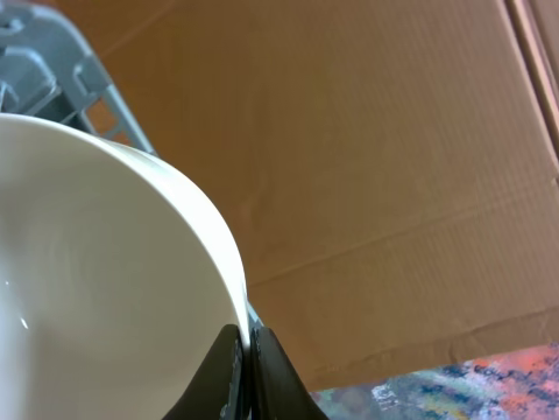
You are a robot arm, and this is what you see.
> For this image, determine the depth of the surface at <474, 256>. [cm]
About 48.5 cm
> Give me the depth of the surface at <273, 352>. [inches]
About 3.0 in
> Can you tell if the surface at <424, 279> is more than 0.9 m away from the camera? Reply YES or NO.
NO
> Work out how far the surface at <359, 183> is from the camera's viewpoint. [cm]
About 47.7 cm
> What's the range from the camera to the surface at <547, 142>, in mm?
About 430 mm
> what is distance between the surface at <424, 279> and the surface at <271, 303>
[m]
About 0.210 m
